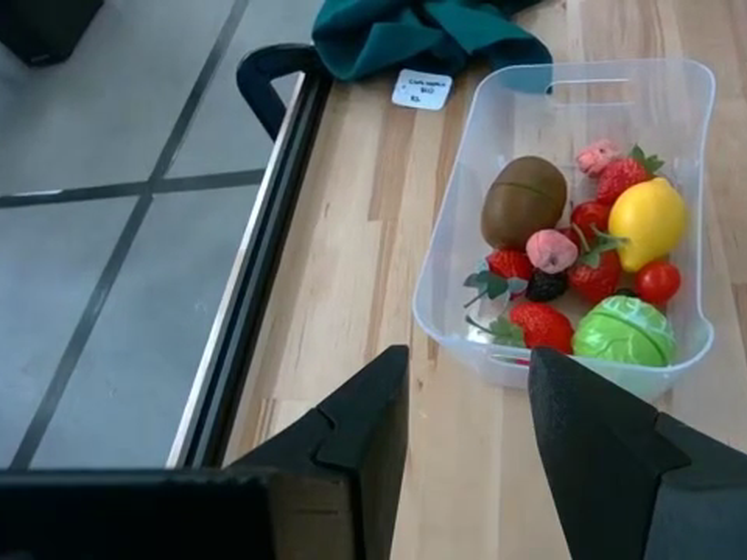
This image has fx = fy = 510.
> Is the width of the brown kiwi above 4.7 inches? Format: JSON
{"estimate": false}
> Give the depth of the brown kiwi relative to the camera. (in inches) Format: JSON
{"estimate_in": 12.2}
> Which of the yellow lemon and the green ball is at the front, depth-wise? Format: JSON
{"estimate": "green ball"}
